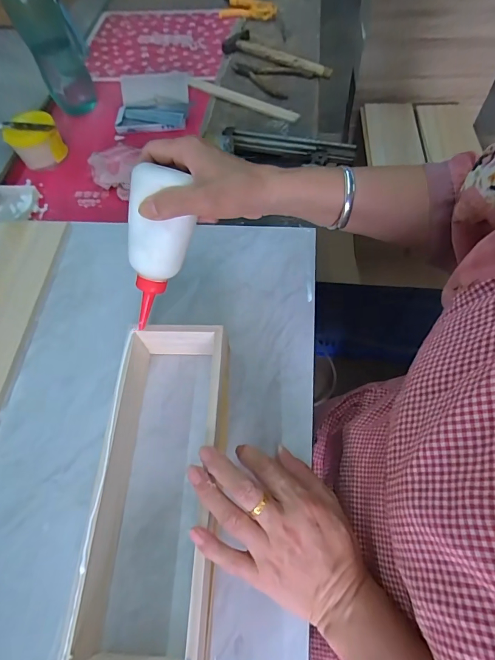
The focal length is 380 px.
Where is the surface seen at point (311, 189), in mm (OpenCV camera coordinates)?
(59, -129, 342)

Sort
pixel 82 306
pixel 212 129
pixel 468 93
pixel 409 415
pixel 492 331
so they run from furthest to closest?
pixel 468 93, pixel 212 129, pixel 82 306, pixel 409 415, pixel 492 331

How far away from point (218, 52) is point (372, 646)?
3.145 ft

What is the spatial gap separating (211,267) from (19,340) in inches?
9.88

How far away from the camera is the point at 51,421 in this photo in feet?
1.392

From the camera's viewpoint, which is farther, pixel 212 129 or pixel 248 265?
pixel 212 129

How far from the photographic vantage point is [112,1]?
1002 mm

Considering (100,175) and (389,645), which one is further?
(100,175)

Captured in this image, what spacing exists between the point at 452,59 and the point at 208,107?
1.641ft

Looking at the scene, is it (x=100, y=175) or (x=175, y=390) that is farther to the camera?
(x=100, y=175)

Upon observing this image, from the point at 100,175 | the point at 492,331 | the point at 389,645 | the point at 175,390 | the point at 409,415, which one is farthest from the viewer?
the point at 100,175

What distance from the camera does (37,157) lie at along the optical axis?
0.635m

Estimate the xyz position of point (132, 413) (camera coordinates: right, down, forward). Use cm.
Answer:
(-12.3, 8.8, 41.9)

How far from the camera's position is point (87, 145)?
0.682 m

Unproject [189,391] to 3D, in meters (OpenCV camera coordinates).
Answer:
(-0.063, 0.067, 0.424)

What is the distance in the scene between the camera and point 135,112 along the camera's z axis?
682mm

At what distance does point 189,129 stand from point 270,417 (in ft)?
1.822

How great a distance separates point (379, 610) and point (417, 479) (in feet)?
0.493

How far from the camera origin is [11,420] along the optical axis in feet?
1.402

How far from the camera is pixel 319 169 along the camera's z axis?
13.95 inches

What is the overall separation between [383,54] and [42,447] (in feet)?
2.884

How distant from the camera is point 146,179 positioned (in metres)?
0.327

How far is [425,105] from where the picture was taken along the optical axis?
0.801 m
